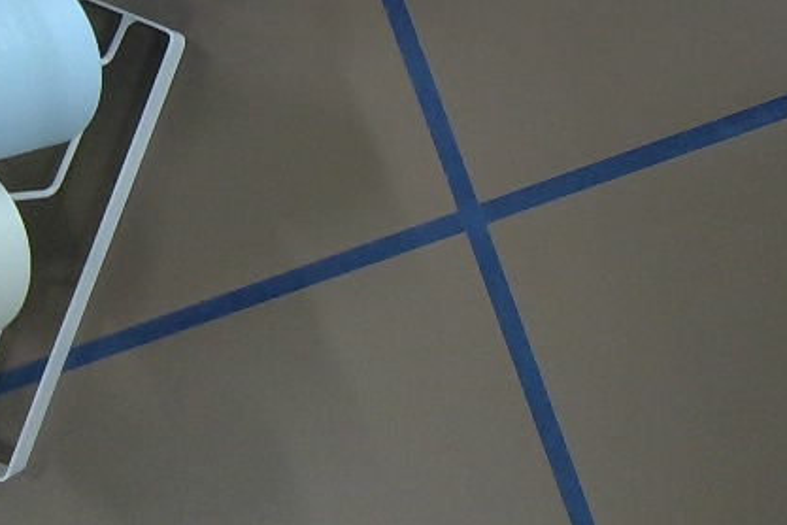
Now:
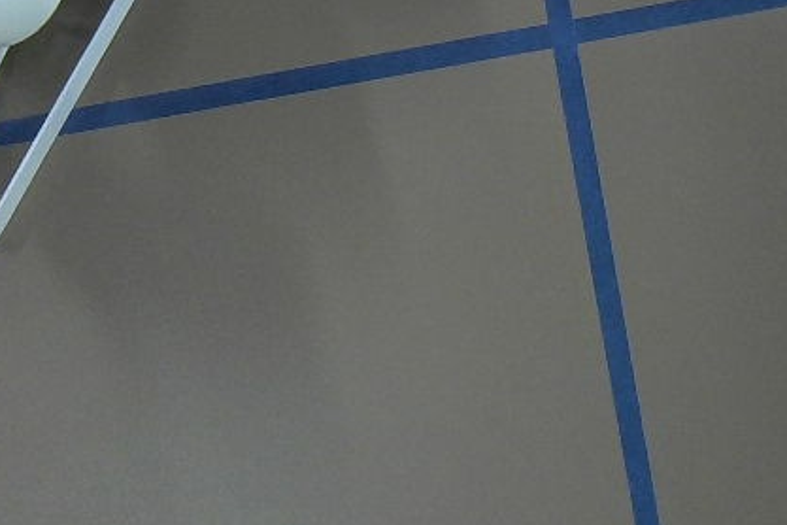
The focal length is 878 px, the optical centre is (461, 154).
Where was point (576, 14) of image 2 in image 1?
[481, 198]
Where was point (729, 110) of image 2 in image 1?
[630, 261]
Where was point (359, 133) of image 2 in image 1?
[311, 331]
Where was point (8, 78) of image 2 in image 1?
[14, 330]
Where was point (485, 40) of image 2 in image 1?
[406, 234]
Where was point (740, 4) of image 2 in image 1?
[622, 166]
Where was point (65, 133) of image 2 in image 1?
[66, 370]
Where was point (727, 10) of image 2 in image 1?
[611, 173]
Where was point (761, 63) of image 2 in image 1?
[650, 215]
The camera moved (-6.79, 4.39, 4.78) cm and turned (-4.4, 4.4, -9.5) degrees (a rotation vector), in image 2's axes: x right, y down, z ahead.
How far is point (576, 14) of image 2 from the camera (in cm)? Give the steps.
In image 1: (481, 198)
Lens distortion: small
Corrected for the turn = (481, 198) rotated by (4.4, -4.4, 9.5) degrees = (412, 128)
Shift in x = 412 − 576 = -164 px
Pixels from centre = 412 − 461 = -49 px
Depth = (focal length × move right − pixels from centre × move ahead) ÷ shift = (878 × (-6.79) − (-49) × 4.78) ÷ (-164) = (-5961.62 − (-234.22)) ÷ (-164) = -5727.4 ÷ (-164) = 34.9 cm
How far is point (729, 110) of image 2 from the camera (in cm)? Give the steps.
In image 1: (630, 261)
Lens distortion: small
Corrected for the turn = (630, 261) rotated by (4.4, -4.4, 9.5) degrees = (546, 213)
Shift in x = 546 − 729 = -183 px
Pixels from centre = 546 − 461 = 85 px
Depth = (focal length × move right − pixels from centre × move ahead) ÷ shift = (878 × (-6.79) − 85 × 4.78) ÷ (-183) = (-5961.62 − 406.3) ÷ (-183) = -6367.92 ÷ (-183) = 34.8 cm
